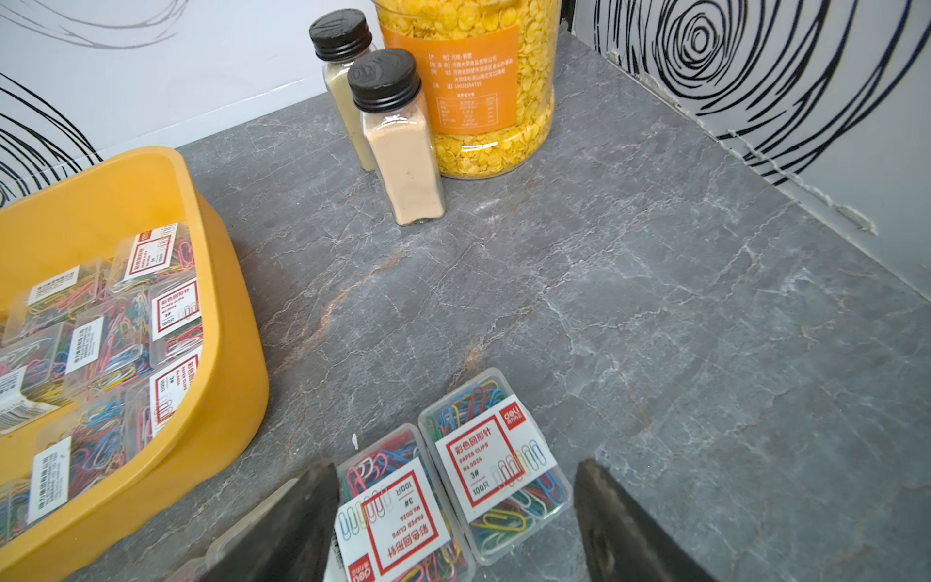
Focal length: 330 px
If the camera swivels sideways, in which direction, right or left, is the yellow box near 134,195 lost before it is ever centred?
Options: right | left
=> right
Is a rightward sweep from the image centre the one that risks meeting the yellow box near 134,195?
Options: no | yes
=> no
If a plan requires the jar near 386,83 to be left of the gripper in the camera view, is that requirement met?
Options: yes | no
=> yes
